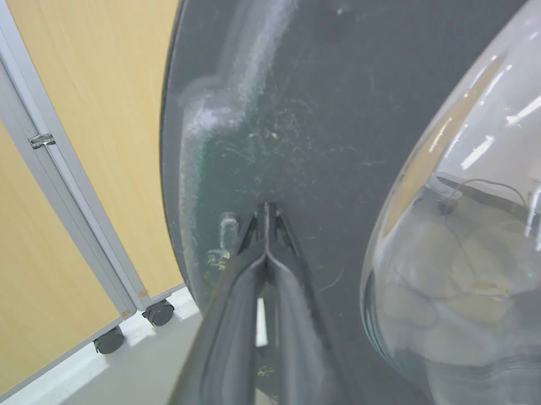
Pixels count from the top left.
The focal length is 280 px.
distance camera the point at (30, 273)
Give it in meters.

The range from the camera to the point at (30, 273) is 0.465 m.

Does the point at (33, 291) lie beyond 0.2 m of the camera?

Yes

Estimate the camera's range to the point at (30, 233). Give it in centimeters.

In this image, the depth of the point at (30, 233) is roughly 45.3 cm.

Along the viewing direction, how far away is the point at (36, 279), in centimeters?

The point at (36, 279) sits 46.9 cm from the camera.

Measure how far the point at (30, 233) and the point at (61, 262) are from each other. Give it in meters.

The distance of the point at (30, 233) from the point at (61, 262) is about 0.073 m.

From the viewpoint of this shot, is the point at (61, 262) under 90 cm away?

Yes

